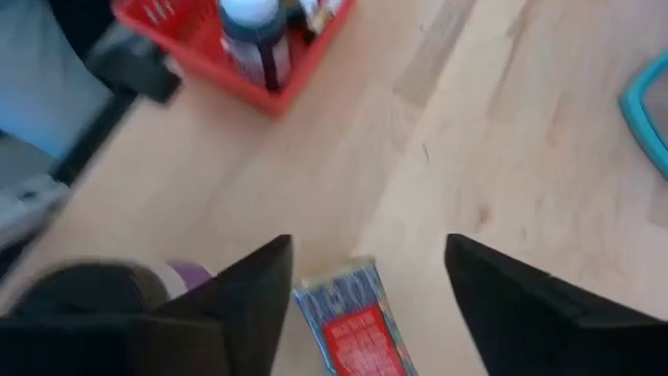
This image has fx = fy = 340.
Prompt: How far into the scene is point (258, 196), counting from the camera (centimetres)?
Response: Approx. 23 centimetres

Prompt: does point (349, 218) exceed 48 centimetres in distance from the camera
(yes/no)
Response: No

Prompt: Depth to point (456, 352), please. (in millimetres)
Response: Approx. 220 millimetres

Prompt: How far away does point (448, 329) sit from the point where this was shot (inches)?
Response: Approx. 9 inches

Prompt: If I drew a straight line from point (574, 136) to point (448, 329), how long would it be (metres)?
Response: Approx. 0.18 metres

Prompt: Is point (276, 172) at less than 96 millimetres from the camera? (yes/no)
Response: No

